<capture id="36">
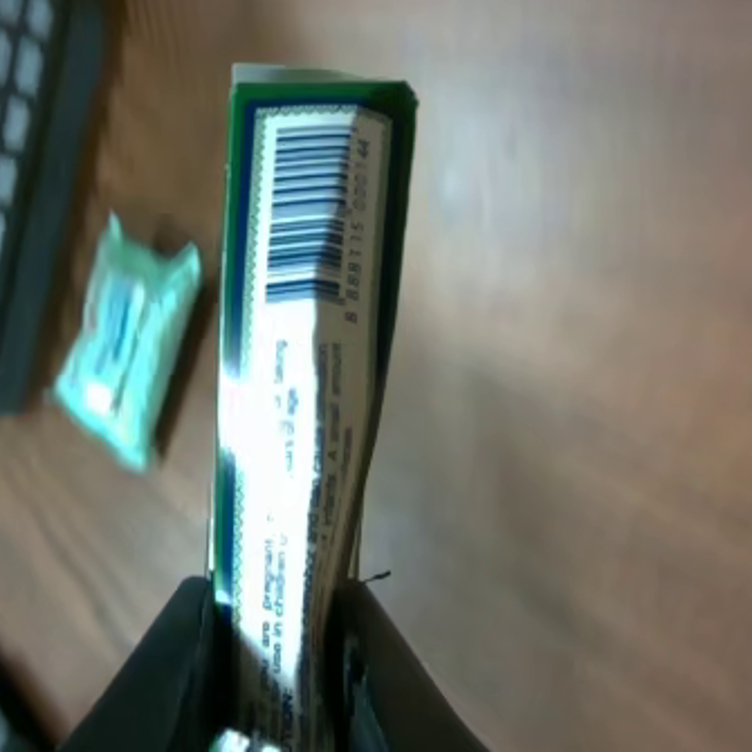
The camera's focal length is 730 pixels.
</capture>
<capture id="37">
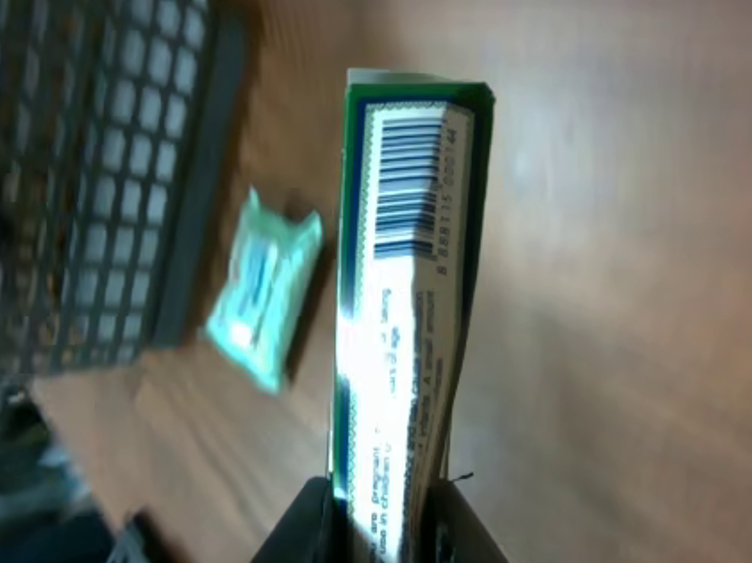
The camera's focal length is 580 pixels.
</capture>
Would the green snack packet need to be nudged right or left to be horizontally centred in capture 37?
right
